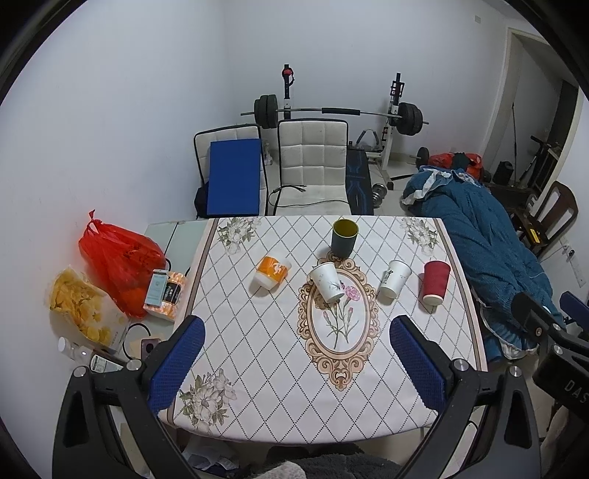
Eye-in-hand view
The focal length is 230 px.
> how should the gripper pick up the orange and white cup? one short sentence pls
Close gently around its sides so the cup doesn't get crushed.
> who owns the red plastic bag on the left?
Can't tell from the photo.
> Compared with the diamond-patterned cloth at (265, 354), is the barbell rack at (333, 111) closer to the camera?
No
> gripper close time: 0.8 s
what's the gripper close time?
0.8 s
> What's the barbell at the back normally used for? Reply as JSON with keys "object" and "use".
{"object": "barbell", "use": "weightlifting and strength training"}
